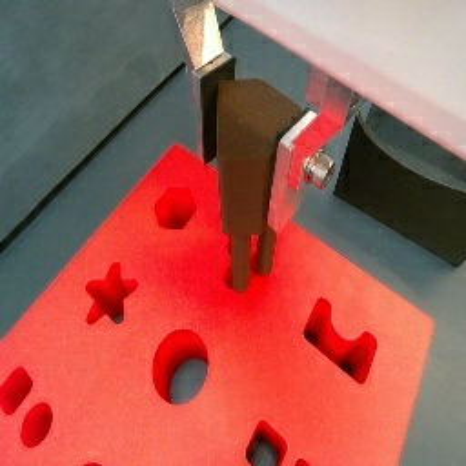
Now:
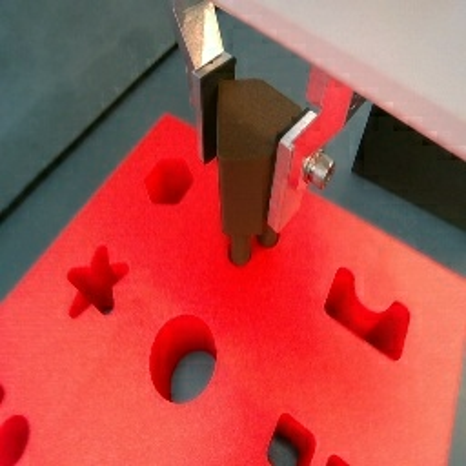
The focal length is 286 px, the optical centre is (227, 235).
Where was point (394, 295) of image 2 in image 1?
[364, 326]
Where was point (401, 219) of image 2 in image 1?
[386, 251]
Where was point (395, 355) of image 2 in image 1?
[361, 380]
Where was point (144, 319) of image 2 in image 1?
[149, 330]
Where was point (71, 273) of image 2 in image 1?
[89, 285]
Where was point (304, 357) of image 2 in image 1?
[283, 374]
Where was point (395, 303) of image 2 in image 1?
[366, 333]
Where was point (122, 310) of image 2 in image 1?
[131, 321]
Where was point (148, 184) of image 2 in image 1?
[157, 209]
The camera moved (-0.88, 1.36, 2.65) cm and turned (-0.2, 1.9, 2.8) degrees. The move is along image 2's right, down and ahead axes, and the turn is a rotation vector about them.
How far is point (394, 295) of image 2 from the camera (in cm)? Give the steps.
Same point in image 1: (364, 326)
Lens distortion: small, but non-square pixels can throw off triangulation
Estimated depth ≈ 15.7 cm
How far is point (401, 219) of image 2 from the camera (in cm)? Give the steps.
Same point in image 1: (386, 251)
Lens distortion: small
Without the rotation = (386, 251) rotated by (0.2, -1.9, -2.8) degrees = (374, 242)
Parallax in x = 374 − 401 = -27 px
Pixels from centre = 374 − 227 = 147 px
Depth = (focal length × move right − pixels from centre × move ahead) ÷ parallax = (286 × (-0.88) − 147 × 2.65) ÷ (-27) = (-251.68 − 389.55) ÷ (-27) = -641.23 ÷ (-27) = 23.7 cm
